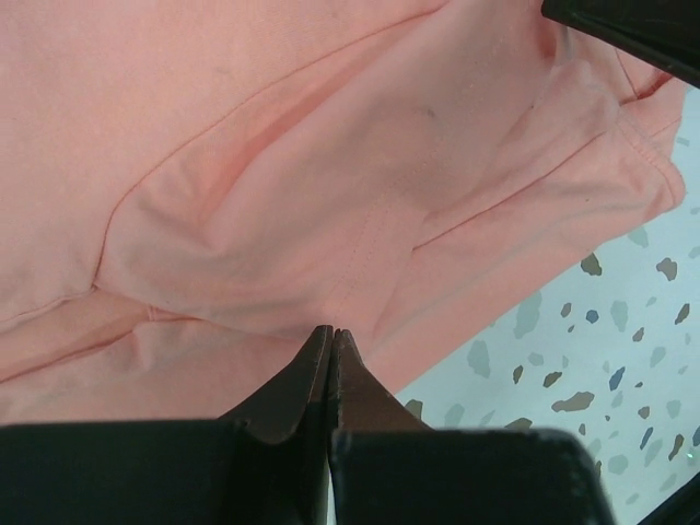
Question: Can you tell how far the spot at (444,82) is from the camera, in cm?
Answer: 16.3 centimeters

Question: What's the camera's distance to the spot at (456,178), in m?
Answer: 0.180 meters

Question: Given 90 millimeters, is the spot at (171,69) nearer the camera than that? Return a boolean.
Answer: false

